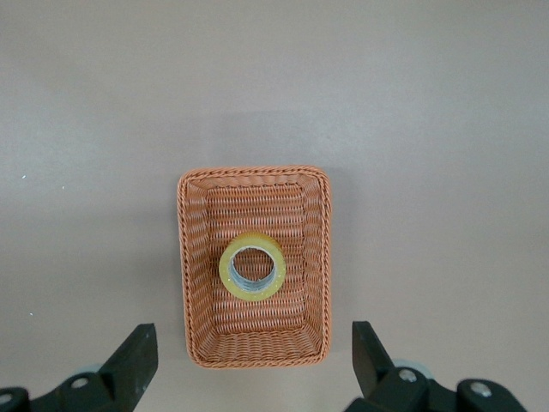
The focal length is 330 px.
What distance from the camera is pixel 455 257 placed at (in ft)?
1.97

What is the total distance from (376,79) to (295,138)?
0.17 meters

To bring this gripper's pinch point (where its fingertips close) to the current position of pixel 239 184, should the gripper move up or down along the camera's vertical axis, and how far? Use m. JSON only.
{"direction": "up", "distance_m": 0.098}

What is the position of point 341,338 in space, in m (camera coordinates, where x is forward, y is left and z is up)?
(0.618, -0.122, -0.245)

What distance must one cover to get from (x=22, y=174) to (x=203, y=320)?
406mm

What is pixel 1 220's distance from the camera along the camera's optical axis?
1.912ft

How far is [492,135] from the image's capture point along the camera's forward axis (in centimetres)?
57.1

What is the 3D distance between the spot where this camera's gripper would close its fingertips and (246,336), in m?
0.48

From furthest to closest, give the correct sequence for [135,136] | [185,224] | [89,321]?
[89,321]
[135,136]
[185,224]

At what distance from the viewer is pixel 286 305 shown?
61.0cm

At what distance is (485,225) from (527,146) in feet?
0.50

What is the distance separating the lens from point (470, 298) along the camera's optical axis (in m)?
0.61

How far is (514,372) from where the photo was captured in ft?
2.06

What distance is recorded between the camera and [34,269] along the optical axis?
23.31 inches

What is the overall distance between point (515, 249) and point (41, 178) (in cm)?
85.4

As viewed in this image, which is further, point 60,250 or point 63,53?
point 60,250

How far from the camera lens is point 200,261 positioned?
572 mm

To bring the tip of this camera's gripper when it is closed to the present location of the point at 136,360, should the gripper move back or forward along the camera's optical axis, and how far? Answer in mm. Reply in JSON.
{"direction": "back", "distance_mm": 36}

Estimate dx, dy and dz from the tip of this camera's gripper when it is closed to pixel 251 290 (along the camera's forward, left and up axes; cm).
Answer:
(39.9, 3.1, -8.1)

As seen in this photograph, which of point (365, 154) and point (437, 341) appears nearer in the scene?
point (365, 154)

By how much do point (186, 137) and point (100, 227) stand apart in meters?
0.22

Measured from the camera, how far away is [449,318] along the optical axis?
61.5cm

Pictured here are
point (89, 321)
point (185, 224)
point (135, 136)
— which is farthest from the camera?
point (89, 321)

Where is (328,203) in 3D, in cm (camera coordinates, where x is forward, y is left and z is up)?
(53.0, -8.3, 0.6)

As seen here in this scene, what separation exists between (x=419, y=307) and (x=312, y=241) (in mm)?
245

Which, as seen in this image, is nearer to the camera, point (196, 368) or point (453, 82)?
point (453, 82)

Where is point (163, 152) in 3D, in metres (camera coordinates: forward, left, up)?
(0.572, 0.195, 0.095)
